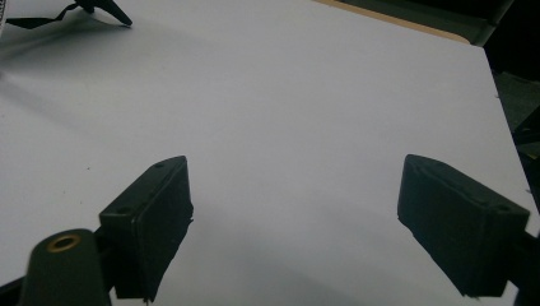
- pixel [138, 32] z distance from camera: 10.4 inches
- farther from camera (pixel [195, 247] vs pixel [134, 120]): pixel [134, 120]
- distance from pixel [17, 26] to pixel [195, 247]: 10.5 inches
- greater camera distance (pixel [96, 135], pixel [17, 26]): pixel [17, 26]
